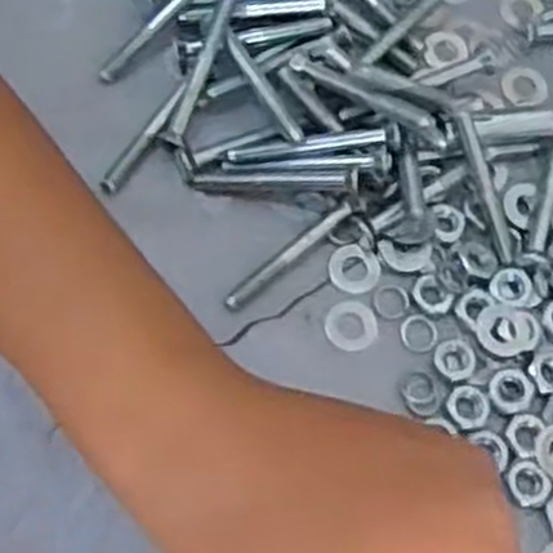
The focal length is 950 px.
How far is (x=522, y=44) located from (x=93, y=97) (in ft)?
0.52

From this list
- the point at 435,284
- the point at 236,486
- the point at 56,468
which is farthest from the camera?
the point at 435,284

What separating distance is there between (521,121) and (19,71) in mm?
173

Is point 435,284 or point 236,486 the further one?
point 435,284

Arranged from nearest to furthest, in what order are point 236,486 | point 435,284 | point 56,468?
point 236,486, point 56,468, point 435,284

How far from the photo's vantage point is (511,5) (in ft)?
1.16

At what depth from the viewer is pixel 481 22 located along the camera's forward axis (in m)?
0.35

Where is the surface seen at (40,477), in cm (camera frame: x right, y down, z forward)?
(-7.0, 5.9, 28.3)

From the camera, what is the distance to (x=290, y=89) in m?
0.32

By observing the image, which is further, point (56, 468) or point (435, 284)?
point (435, 284)

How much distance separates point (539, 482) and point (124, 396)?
5.41 inches

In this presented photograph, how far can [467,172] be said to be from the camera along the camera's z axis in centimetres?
32.1

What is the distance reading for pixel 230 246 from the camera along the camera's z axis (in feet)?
1.02

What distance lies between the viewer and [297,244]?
31.0cm

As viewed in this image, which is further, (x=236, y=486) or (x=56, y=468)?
(x=56, y=468)

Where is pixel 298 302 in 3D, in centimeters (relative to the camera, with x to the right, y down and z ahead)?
(0.7, 0.8, 30.9)

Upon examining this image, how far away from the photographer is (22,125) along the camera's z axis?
0.27m

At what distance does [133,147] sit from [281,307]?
0.238 feet

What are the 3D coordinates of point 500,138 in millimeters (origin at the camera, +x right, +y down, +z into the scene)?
(75, -47, 323)

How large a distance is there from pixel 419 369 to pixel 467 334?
0.02 metres

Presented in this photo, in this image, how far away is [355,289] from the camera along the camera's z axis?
0.31 metres

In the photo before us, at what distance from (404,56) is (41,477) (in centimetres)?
18.5

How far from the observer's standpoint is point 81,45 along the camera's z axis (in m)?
0.33
